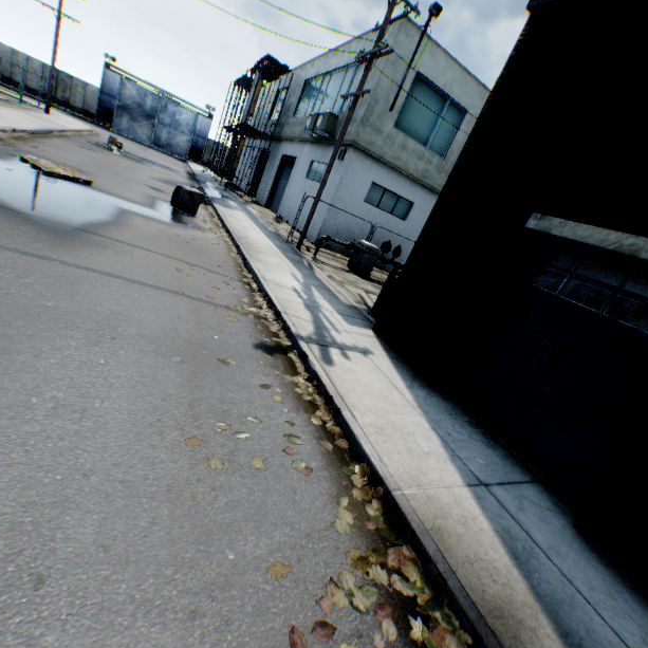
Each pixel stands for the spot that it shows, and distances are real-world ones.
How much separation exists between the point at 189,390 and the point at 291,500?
1641 mm

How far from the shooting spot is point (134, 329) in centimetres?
440

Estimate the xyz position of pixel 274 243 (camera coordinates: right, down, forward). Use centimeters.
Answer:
(-193, -314, 1312)

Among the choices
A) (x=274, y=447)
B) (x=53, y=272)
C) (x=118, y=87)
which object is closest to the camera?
(x=274, y=447)

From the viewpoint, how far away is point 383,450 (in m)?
3.88

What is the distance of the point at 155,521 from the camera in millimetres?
2389

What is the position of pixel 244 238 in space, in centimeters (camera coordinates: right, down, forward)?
(-276, -299, 1170)

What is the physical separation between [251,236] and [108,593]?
11747 millimetres

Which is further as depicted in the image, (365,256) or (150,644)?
(365,256)

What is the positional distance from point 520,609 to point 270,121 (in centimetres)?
3290

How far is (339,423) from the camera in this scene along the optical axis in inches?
168

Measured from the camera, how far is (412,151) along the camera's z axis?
53.9ft

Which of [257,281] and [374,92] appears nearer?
[257,281]

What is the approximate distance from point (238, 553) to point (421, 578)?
1514 millimetres

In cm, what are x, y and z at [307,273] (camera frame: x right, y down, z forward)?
(-53, -162, 1069)

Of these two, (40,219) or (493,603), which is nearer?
(493,603)

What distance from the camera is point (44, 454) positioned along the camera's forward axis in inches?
98.1

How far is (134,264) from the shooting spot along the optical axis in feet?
20.6

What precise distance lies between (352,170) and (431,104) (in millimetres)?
4913

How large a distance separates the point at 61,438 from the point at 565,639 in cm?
420

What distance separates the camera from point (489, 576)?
2894mm

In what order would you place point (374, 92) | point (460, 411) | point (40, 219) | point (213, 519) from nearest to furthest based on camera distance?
1. point (213, 519)
2. point (460, 411)
3. point (40, 219)
4. point (374, 92)

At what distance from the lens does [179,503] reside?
8.43 ft
